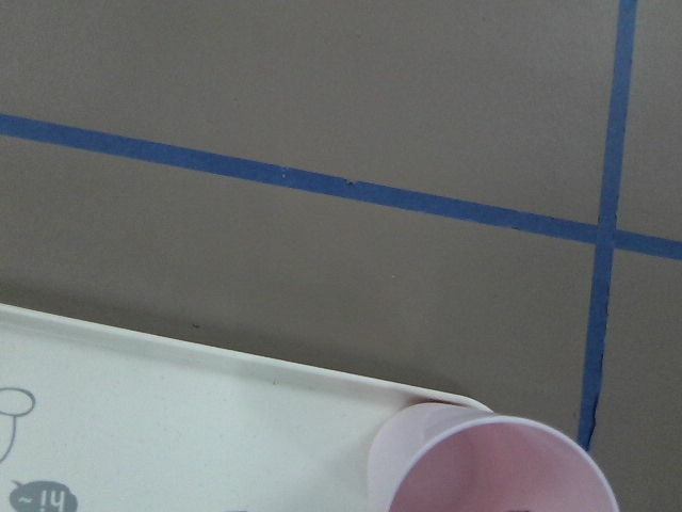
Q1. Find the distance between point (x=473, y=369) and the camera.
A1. roughly 23.8 centimeters

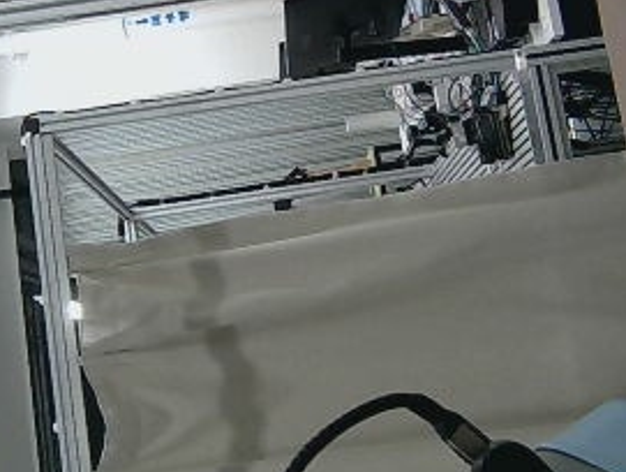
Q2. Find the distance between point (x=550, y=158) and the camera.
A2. roughly 198.7 centimeters

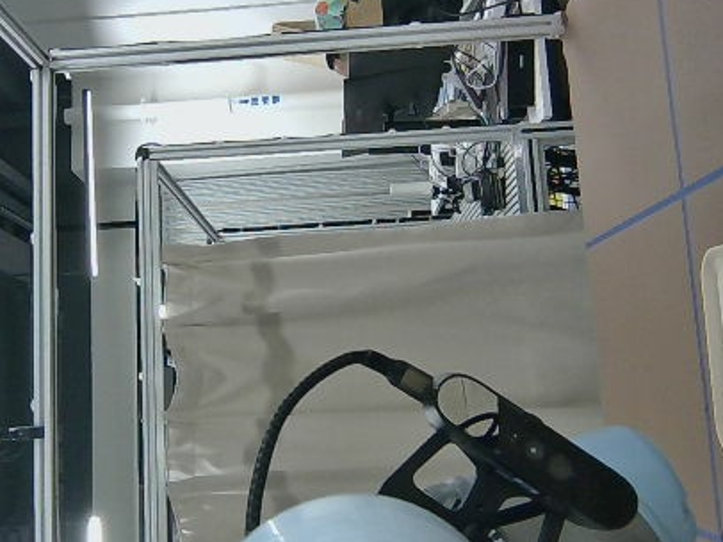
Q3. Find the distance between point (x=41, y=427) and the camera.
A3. roughly 130.6 centimeters

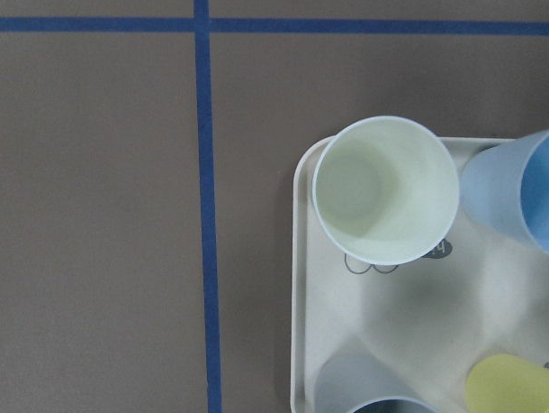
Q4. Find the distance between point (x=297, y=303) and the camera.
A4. roughly 29.7 centimeters

